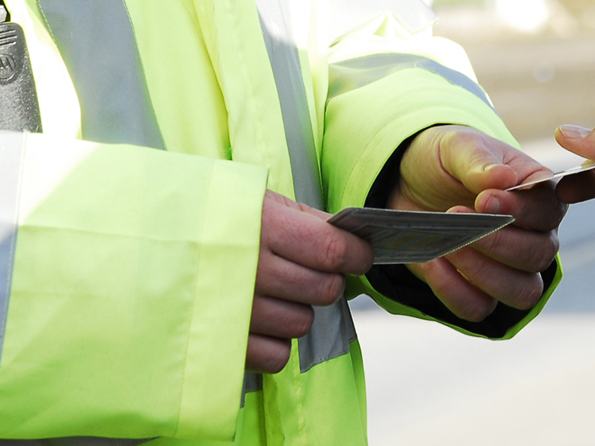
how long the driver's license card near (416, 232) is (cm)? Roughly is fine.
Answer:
9 cm
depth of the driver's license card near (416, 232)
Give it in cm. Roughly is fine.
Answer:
72 cm
